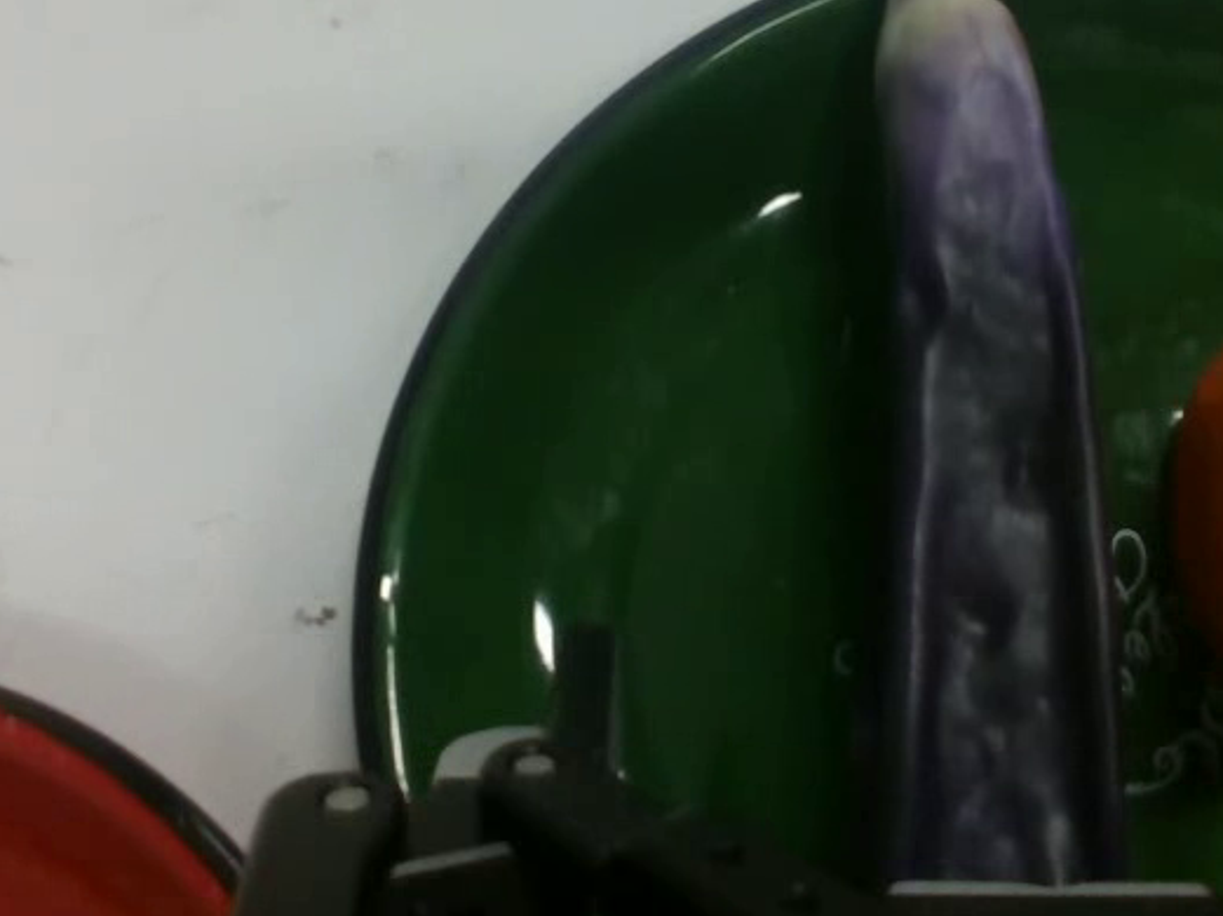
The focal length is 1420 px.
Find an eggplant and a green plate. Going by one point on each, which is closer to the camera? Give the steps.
Eggplant: at (1001, 790), depth ≈ 18.6 cm
Green plate: at (634, 438), depth ≈ 24.9 cm
Comparison: 18.6 < 24.9
Closer: eggplant
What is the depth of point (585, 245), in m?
0.245
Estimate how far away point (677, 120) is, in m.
0.246
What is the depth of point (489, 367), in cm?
23.7
